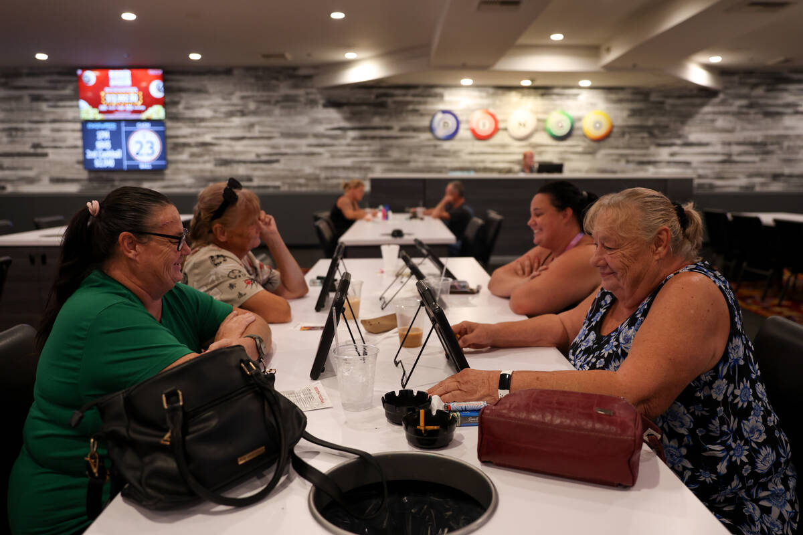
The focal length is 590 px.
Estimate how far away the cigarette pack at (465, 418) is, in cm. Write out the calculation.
Edges: (452, 412), (479, 411)
Actual size ~ 6.3 cm
Apparent size = sqrt((479 - 452)**2 + (412 - 411)**2) = 27 px
Distance from the camera = focal length * actual size / apparent size = 590 * 6.3 / 27 = 137.7 cm
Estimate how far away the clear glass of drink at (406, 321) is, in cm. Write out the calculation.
Edges: (409, 298), (413, 348)
Actual size ~ 16.9 cm
Apparent size = sqrt((413 - 409)**2 + (348 - 298)**2) = 50 px
Distance from the camera = focal length * actual size / apparent size = 590 * 16.9 / 50 = 199.4 cm
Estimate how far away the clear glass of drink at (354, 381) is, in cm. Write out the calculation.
Edges: (354, 343), (354, 411)
Actual size ~ 16.6 cm
Apparent size = 411 - 343 = 68 px
Distance from the camera = focal length * actual size / apparent size = 590 * 16.6 / 68 = 144.0 cm
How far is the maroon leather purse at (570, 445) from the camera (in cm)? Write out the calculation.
Edges: (478, 419), (662, 450)
Actual size ~ 35.1 cm
Apparent size = sqrt((662 - 478)**2 + (450 - 419)**2) = 187 px
Distance from the camera = focal length * actual size / apparent size = 590 * 35.1 / 187 = 110.7 cm
